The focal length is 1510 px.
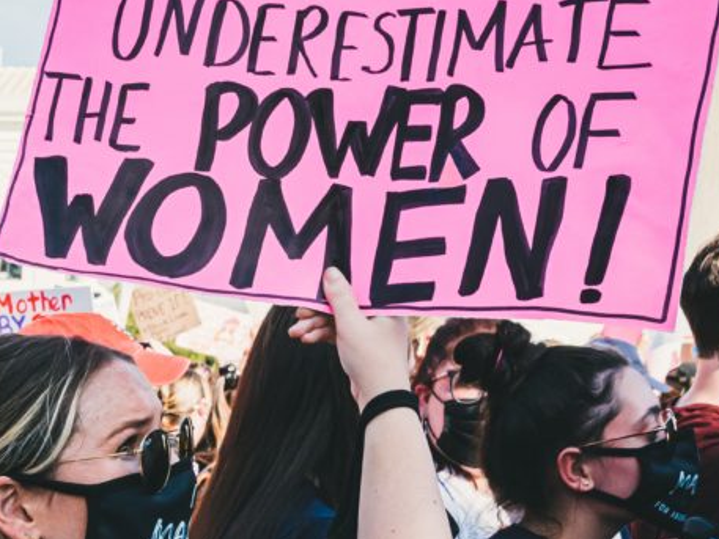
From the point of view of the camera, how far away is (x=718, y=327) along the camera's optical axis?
3805 mm

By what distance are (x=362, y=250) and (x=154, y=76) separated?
488 millimetres

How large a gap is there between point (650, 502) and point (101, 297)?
770cm

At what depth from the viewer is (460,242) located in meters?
2.28

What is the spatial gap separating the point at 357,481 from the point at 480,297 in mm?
631

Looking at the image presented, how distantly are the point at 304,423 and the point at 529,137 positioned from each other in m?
0.77

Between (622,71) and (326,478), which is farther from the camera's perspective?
(326,478)

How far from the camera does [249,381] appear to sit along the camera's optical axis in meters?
2.86

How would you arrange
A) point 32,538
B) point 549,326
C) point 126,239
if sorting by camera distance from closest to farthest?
point 32,538
point 126,239
point 549,326

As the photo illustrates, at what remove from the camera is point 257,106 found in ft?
7.99

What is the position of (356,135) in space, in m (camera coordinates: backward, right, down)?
(-2.39, -0.01, -0.21)

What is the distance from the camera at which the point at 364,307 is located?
2.26 m

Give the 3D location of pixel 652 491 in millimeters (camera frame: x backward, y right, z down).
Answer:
(-2916, 549, 416)

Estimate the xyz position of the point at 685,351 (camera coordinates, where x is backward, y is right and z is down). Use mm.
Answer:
(-17365, 3658, 911)

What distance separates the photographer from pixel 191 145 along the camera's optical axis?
7.95 ft

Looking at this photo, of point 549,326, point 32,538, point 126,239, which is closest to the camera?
point 32,538

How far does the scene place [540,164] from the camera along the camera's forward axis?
2.30m

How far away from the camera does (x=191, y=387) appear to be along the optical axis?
710 centimetres

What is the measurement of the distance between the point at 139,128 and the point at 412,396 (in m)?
0.71

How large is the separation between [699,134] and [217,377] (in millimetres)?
5516

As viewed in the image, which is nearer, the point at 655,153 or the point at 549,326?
the point at 655,153

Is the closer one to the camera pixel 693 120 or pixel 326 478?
pixel 693 120

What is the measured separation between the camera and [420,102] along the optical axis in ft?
7.87
